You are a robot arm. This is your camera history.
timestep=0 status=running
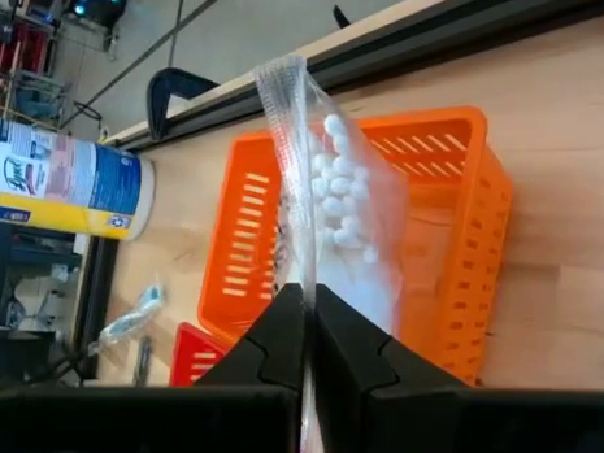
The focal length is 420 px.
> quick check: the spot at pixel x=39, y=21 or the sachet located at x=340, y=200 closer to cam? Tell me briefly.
Should be the sachet located at x=340, y=200.
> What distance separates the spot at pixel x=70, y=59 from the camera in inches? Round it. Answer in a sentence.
The spot at pixel x=70, y=59 sits about 194 in away.
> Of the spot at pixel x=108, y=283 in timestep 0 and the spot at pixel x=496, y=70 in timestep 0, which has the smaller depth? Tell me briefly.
Should be the spot at pixel x=496, y=70 in timestep 0.
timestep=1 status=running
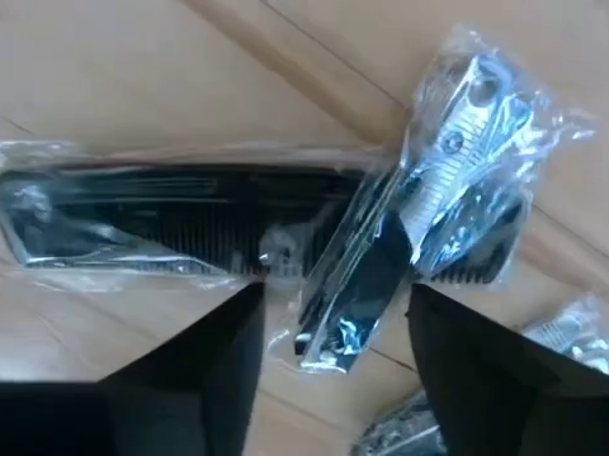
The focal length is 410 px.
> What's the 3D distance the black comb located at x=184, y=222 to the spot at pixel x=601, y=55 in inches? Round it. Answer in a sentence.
It's about 4 in.
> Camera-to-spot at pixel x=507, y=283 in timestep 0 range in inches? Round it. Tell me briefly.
About 7 in.
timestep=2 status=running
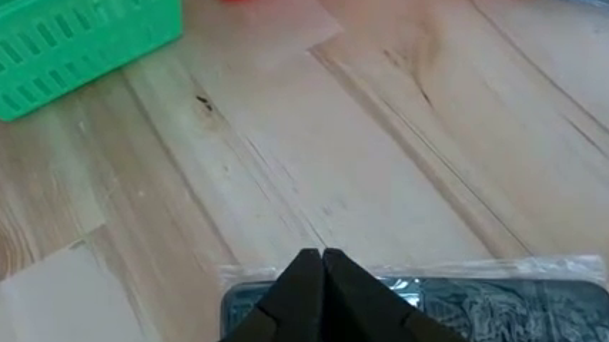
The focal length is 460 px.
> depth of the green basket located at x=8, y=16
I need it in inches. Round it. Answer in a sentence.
It's roughly 6 in from the lens.
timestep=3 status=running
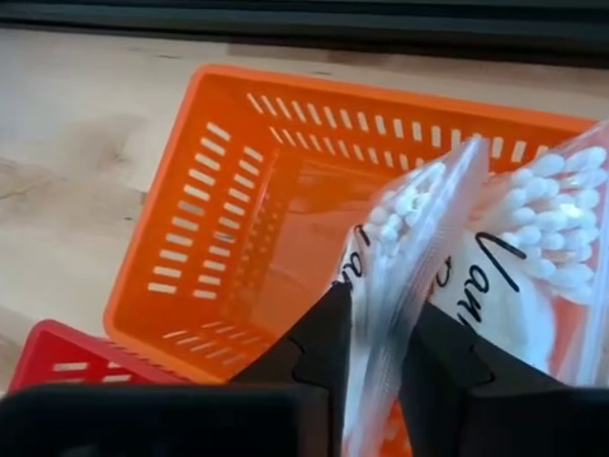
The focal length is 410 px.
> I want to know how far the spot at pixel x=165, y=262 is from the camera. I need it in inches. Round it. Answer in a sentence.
I'd say 7 in.
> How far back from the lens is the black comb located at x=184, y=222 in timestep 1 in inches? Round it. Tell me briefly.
Approximately 4 in.
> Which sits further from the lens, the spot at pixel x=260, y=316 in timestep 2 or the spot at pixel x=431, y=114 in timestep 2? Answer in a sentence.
The spot at pixel x=431, y=114 in timestep 2 is more distant.
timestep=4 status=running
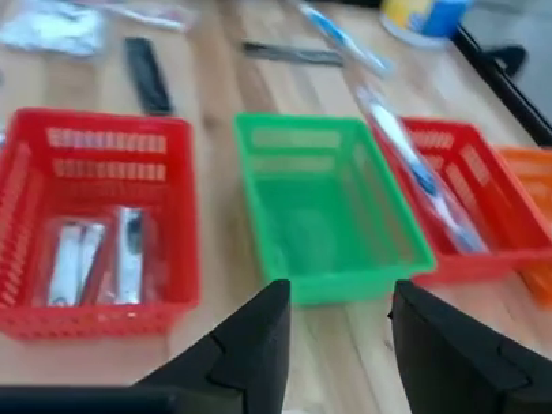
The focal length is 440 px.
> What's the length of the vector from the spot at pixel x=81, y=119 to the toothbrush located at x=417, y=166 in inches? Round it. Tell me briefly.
Somewhere around 10 in.
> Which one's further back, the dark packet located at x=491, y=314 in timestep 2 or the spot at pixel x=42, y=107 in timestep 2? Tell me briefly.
The spot at pixel x=42, y=107 in timestep 2, I'd say.
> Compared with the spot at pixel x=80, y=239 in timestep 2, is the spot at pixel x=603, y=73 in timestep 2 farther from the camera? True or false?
true
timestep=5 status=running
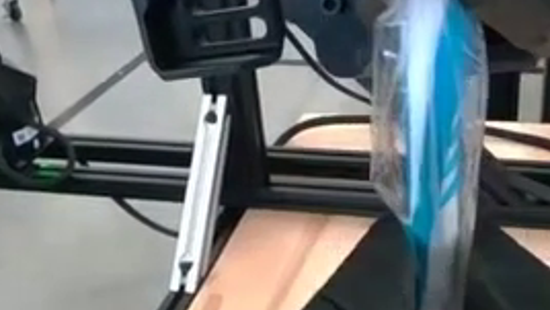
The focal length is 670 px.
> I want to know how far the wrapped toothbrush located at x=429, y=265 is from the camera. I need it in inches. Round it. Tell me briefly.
Depth: 4 in.
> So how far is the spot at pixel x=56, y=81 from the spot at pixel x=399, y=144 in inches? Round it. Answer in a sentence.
I'd say 126 in.
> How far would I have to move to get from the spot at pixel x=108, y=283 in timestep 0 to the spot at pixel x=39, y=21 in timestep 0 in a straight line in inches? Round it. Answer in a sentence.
It comes to 214 in.
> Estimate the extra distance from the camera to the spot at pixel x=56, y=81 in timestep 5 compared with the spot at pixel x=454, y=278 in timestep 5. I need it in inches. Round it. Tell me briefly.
Around 119 in, I think.
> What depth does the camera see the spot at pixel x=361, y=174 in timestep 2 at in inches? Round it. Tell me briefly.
Somewhere near 7 in.
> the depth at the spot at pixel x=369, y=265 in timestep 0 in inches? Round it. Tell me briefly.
Estimated at 5 in.
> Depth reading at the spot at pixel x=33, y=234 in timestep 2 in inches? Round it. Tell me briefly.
Approximately 7 in.
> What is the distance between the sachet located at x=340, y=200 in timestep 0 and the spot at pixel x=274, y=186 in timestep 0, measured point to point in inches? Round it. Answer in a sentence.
It's about 5 in.
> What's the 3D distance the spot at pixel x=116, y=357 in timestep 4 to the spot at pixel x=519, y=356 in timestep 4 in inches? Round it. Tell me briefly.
About 10 in, straight-line.
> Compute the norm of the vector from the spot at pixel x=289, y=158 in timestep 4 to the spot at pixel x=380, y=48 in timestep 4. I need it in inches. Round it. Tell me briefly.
roughly 12 in
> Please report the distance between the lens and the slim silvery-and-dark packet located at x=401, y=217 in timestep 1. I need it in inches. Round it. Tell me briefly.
4 in.
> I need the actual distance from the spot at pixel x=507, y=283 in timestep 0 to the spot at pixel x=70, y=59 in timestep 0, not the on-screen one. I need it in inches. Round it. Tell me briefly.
About 234 in.
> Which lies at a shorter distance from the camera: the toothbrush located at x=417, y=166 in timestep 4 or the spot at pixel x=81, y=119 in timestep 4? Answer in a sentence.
The spot at pixel x=81, y=119 in timestep 4 is the nearer one.
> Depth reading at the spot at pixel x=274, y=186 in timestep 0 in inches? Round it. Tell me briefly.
Looks like 10 in.
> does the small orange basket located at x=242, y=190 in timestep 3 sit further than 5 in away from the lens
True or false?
true
